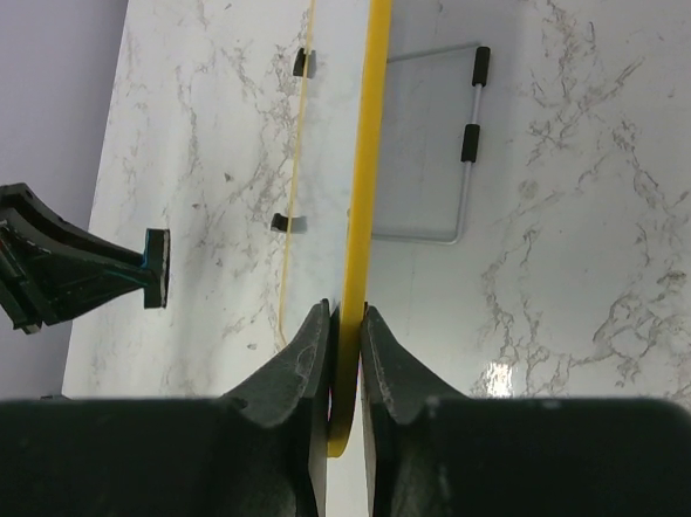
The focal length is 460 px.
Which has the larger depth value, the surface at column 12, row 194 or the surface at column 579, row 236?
The surface at column 12, row 194.

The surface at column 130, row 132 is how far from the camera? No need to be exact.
Around 67 centimetres.

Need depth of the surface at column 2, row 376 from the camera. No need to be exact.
Around 69 centimetres.

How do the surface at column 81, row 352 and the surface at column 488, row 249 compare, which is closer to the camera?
The surface at column 488, row 249.

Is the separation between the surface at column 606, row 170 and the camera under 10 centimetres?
No.

